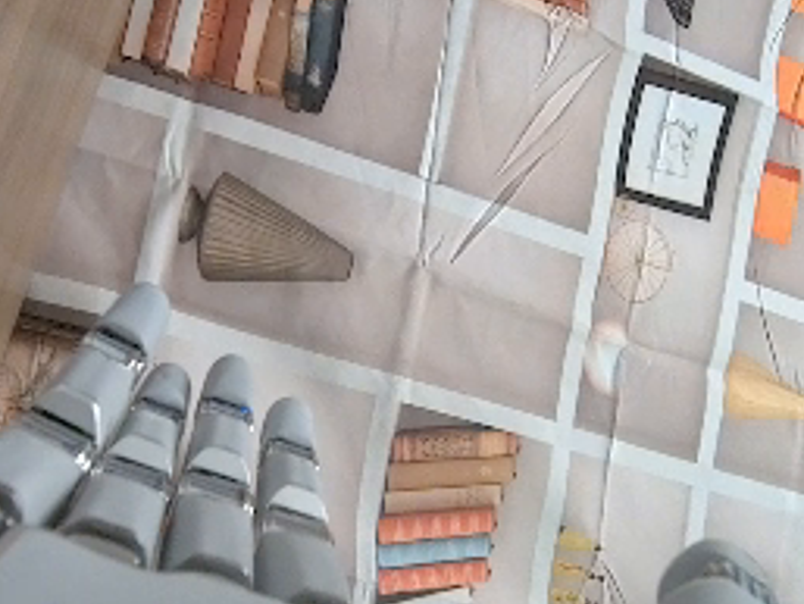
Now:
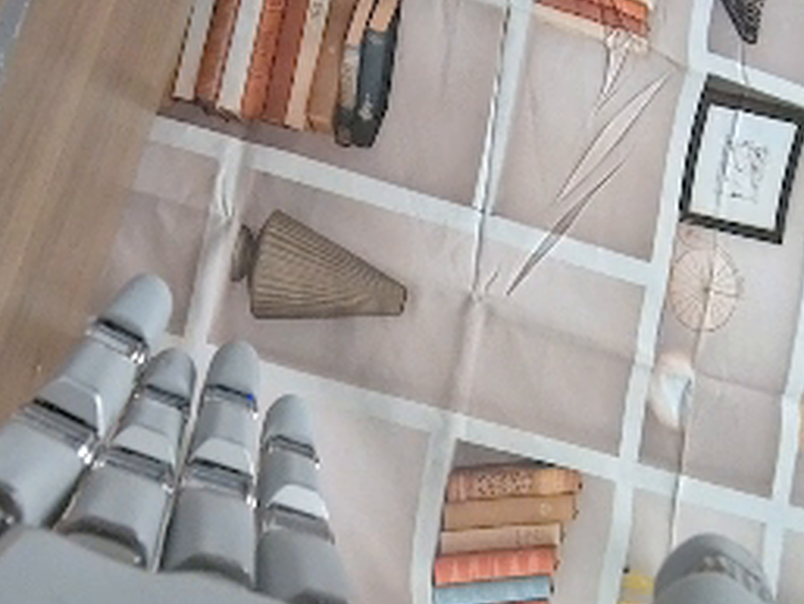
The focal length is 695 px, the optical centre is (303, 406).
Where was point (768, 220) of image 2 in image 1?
[696, 197]
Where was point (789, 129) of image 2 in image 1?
[718, 111]
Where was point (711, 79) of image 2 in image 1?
[647, 60]
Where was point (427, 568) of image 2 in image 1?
[371, 527]
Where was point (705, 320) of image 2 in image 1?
[638, 291]
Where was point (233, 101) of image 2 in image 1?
[182, 61]
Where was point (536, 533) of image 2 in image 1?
[476, 494]
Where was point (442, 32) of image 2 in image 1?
[390, 2]
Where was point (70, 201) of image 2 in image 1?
[13, 149]
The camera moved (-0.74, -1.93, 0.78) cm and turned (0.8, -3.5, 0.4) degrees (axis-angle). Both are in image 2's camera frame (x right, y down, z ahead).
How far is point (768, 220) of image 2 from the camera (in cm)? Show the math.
In image 1: (696, 197)
Lens distortion: small, but non-square pixels can throw off triangulation
Estimated depth ~ 58.3 cm
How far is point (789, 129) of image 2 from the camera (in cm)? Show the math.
In image 1: (718, 111)
Lens distortion: small, but non-square pixels can throw off triangulation
Estimated depth ~ 58.8 cm
